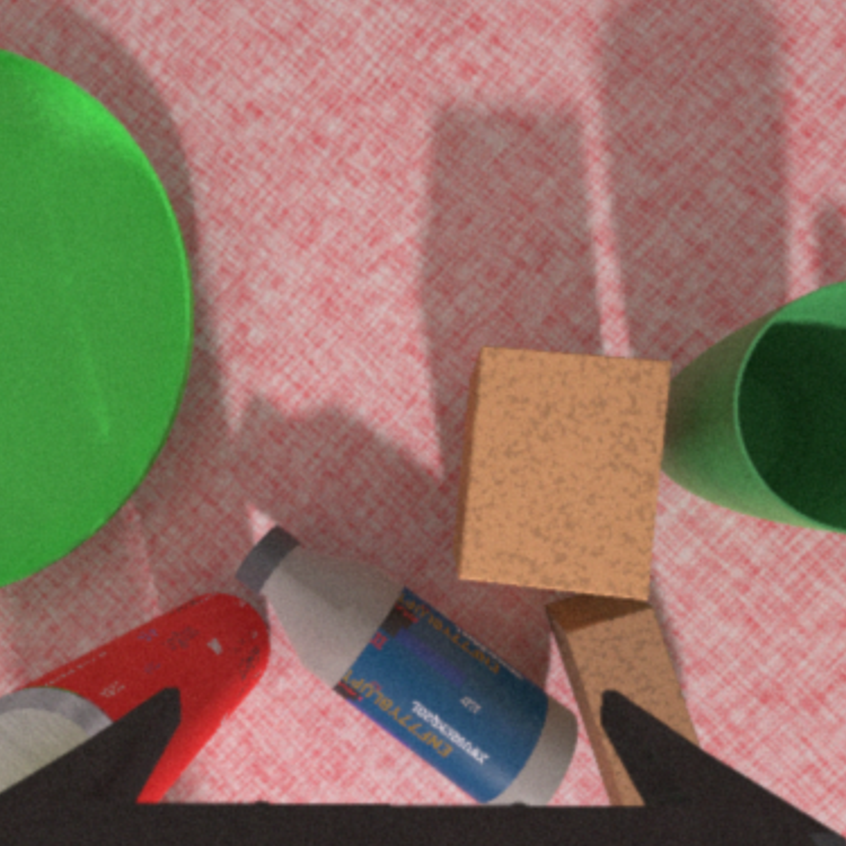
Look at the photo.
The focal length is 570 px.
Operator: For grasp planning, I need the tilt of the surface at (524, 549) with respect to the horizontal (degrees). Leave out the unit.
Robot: 0
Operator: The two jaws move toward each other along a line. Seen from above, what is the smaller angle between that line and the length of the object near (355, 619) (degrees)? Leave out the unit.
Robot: 36
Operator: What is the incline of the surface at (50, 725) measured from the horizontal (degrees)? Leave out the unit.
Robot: 1
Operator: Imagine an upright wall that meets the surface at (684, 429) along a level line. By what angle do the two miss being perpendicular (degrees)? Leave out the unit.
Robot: 87
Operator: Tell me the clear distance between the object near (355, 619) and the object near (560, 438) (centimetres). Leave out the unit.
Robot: 2.3
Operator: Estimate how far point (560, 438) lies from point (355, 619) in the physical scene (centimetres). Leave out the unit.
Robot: 10.5
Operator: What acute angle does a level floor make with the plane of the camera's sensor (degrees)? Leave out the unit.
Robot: 5
